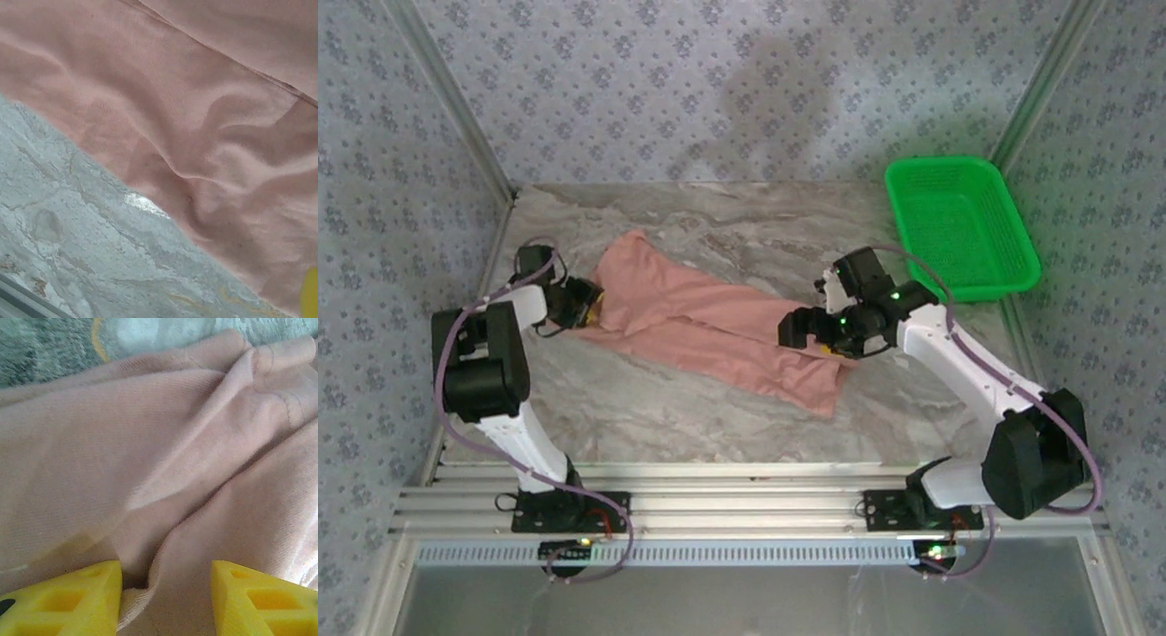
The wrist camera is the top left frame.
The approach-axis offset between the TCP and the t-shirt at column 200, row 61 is 5.3 in.
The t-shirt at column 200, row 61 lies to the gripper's right.
